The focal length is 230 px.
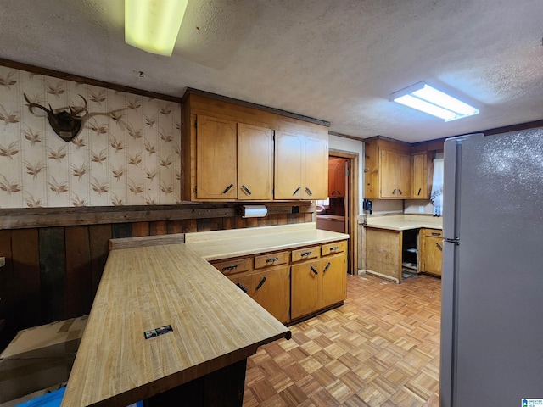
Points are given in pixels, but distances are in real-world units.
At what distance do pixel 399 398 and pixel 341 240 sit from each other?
149cm

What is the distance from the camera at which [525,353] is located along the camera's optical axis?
0.85m

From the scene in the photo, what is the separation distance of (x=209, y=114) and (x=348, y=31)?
1.31 meters

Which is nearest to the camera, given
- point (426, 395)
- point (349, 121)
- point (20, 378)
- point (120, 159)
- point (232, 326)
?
point (232, 326)

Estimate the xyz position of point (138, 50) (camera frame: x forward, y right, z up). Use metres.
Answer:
(1.54, -0.88, 1.01)

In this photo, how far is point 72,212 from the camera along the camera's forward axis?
1.87 metres

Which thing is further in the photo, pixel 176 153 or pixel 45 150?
pixel 176 153

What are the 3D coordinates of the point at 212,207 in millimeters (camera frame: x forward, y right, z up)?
(2455, -618, -40)

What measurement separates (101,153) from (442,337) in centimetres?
263

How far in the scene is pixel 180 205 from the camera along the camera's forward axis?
2.32 metres

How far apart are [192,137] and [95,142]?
78 cm

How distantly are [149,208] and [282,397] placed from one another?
1833 millimetres

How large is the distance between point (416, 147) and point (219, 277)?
4.36 meters

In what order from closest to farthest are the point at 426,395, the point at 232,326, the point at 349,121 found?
the point at 232,326
the point at 426,395
the point at 349,121

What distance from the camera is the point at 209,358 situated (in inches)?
27.1

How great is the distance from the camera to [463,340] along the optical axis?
3.34ft

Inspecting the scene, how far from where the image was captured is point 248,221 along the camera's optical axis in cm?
268

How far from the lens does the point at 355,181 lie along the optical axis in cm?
390

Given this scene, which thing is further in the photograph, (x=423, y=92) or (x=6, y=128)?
(x=423, y=92)

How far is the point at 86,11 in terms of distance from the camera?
1210mm

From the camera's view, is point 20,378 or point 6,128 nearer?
point 20,378

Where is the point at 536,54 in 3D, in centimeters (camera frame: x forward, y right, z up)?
(159, 180, 101)

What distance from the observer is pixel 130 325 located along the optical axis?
851 mm
